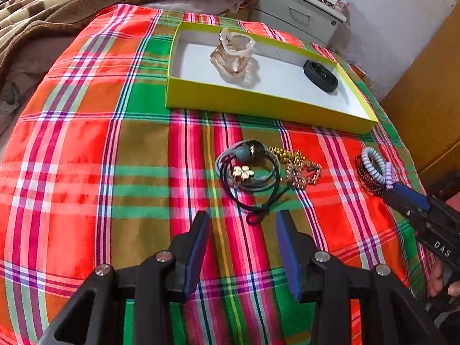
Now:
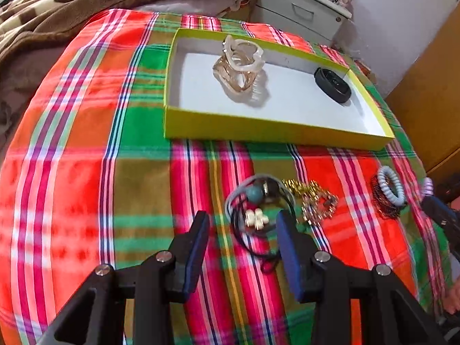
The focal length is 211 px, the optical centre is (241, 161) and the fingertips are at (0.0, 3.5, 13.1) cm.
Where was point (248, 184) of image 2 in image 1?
[237, 146]
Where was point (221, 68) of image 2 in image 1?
[217, 55]
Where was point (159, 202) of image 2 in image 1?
[157, 156]
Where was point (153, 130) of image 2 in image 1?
[156, 101]
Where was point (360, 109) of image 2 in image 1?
[347, 98]
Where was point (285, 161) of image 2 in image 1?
[272, 133]
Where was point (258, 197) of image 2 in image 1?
[245, 156]
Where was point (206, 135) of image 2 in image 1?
[202, 107]
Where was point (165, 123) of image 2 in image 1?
[167, 94]
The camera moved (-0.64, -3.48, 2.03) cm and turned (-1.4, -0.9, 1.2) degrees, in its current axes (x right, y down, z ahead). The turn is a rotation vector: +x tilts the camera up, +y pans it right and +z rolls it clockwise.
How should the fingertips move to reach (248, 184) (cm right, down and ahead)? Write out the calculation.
Match in image 1: (237, 146)
Lens distortion: small
Corrected for the turn = (237, 146) rotated by (1.4, 0.9, -1.2) degrees = (240, 141)
Disparity in y = 141 - 184 = -43 px
Pixels from centre = 141 - 161 = -20 px
Depth = (focal length * move down - pixels from centre * move ahead) / disparity = (211 * (-3.48) - (-20) * 2.03) / (-43) = (-734.28 - (-40.6)) / (-43) = -693.68 / (-43) = 16.1 cm
Right of the camera = (x - centre x) * depth / focal length = (248 - 241) * 16.1 / 211 = 0.5 cm
Down from the camera = (y - centre y) * depth / focal length = (184 - 161) * 16.1 / 211 = 1.8 cm
From the fingertips = (right, down, depth) - fingertips = (0.5, 1.8, 16.1) - (0.0, 3.5, 13.1) = (0.5, -1.7, 3.0) cm
Is that point where the fingertips would close? no
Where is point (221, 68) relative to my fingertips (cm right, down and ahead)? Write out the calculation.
Match in image 1: (217, 55)
Lens distortion: too large to triangulate
Depth ≈ 20.9 cm
Right of the camera ≈ -2.2 cm
Down from the camera ≈ -9.9 cm
From the fingertips = (right, down, depth) - fingertips = (-2.2, -9.9, 20.9) - (0.0, 3.5, 13.1) = (-2.2, -13.4, 7.8) cm
Is that point where the fingertips would close? no
